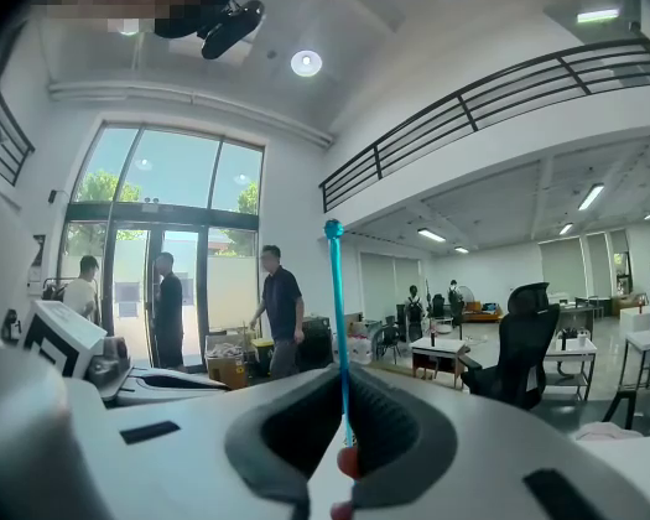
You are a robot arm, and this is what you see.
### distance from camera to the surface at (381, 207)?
8.0 feet

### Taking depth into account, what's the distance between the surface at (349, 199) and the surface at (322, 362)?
8.3 feet

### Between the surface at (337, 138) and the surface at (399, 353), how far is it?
15.4 feet

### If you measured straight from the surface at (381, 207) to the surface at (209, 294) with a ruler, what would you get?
9.4 feet

